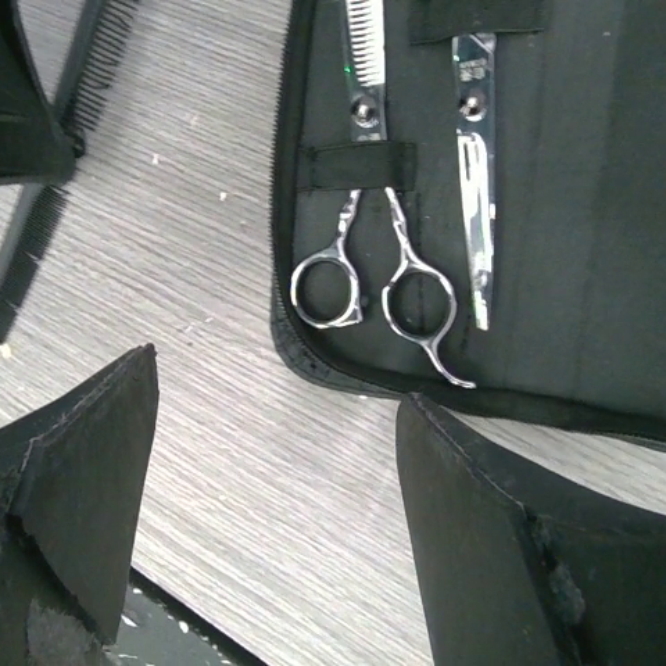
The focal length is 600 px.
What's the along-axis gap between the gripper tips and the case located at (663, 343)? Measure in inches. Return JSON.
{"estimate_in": 1.4}

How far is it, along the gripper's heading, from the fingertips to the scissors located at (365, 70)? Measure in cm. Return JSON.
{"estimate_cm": 12.1}

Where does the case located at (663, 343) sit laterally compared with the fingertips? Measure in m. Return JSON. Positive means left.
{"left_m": -0.123}

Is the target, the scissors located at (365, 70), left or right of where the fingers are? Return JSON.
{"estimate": "right"}

